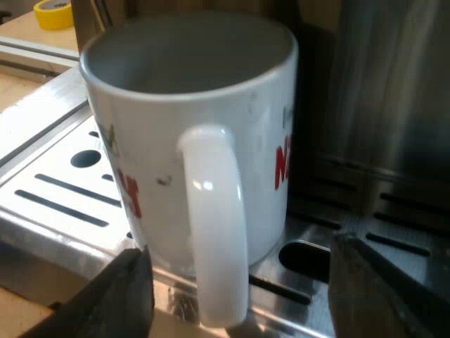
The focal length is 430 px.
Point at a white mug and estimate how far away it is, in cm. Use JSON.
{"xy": [176, 154], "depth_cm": 15.2}
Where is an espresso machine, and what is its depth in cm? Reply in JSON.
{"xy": [369, 176], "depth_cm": 25.3}
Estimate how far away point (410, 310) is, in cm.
8.3
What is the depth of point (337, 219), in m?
0.228
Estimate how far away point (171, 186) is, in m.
0.163
